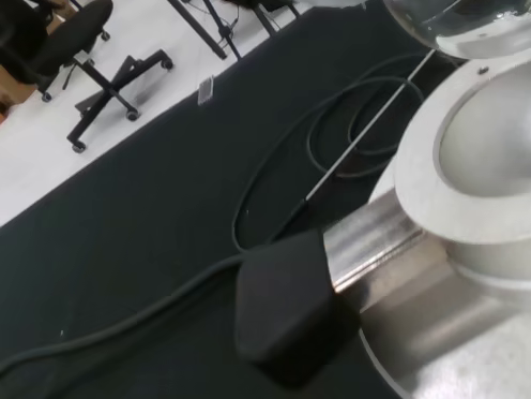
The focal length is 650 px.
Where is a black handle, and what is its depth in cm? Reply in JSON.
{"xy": [290, 308], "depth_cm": 17.7}
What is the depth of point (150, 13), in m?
4.156
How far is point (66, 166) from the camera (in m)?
3.221
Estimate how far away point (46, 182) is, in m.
3.222
